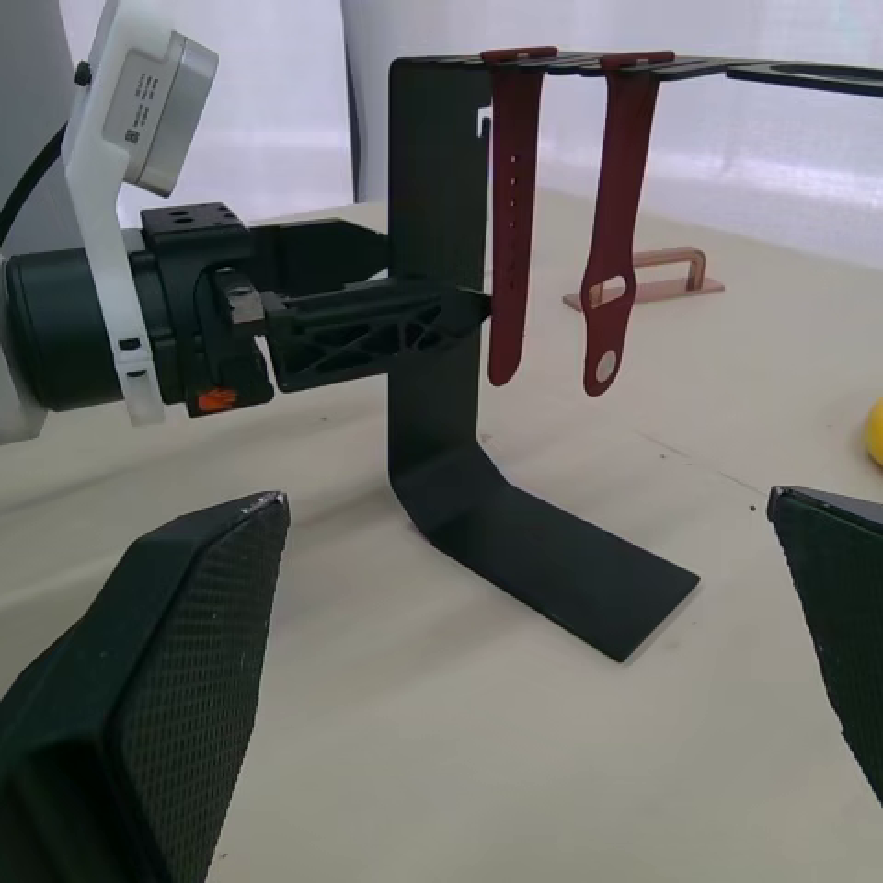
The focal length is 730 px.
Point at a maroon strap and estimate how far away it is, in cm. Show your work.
Pixel: (630, 91)
Edges: (583, 385), (638, 53)
Apparent span = √((638 − 583)² + (385 − 53)²) = 337 px
Actual span ≈ 8.8 cm
Depth = focal length × actual span ÷ apparent span = 730 × 8.8 ÷ 337 = 19.1 cm
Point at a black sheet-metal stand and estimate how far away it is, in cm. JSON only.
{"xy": [600, 587], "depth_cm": 26.3}
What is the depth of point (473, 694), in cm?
22.5
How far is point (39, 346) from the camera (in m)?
0.195
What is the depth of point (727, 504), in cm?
31.0
